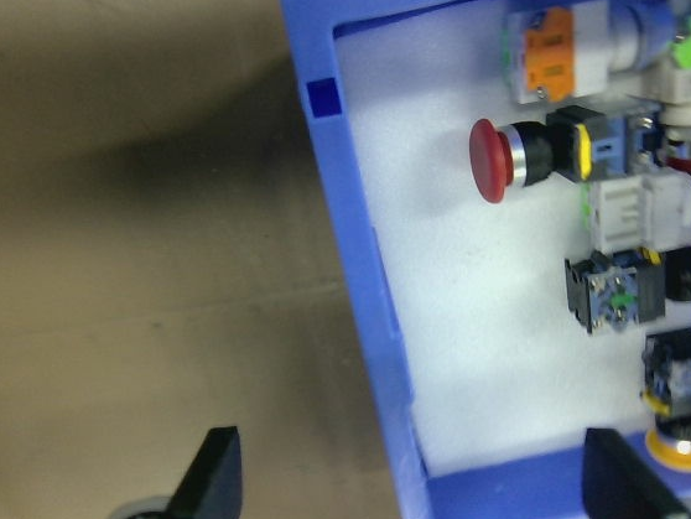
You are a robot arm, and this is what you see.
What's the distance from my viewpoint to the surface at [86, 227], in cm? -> 31.3 cm
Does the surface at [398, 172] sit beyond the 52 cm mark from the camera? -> no
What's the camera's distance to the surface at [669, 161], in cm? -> 26.1 cm
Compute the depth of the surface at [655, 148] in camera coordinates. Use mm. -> 247 mm
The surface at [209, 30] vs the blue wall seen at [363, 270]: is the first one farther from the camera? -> yes
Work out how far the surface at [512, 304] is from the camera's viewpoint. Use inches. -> 12.5 in
